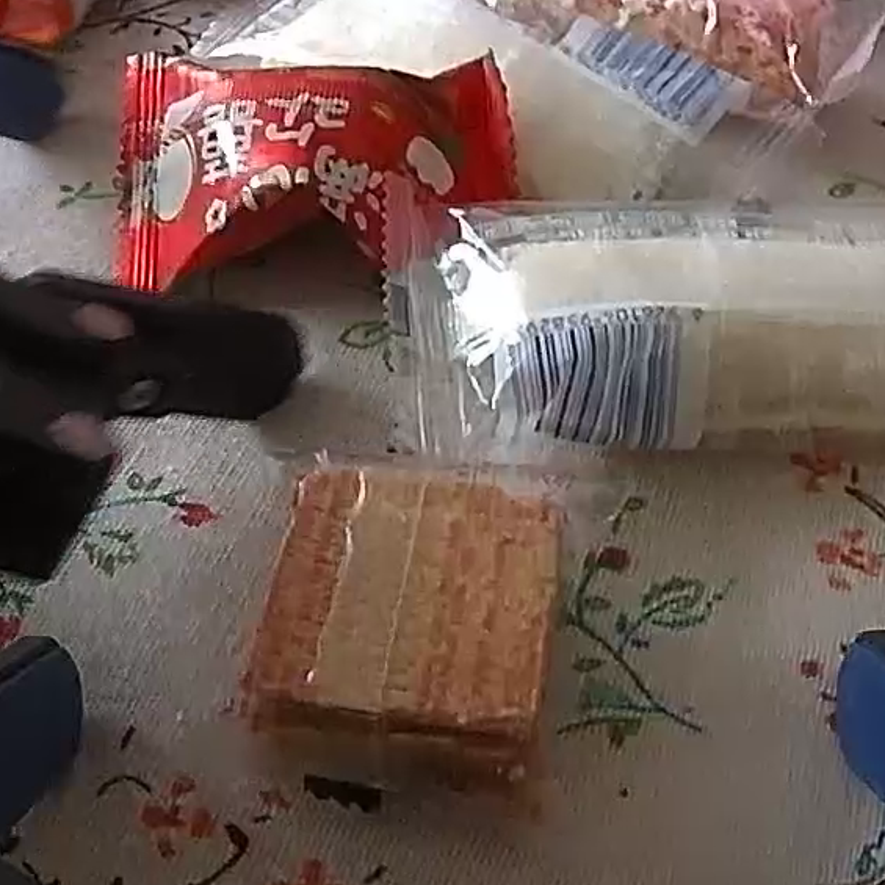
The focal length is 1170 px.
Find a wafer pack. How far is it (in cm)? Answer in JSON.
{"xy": [406, 628], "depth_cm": 13.6}
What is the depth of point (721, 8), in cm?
21.5
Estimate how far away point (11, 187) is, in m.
0.224
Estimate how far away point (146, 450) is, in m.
0.179
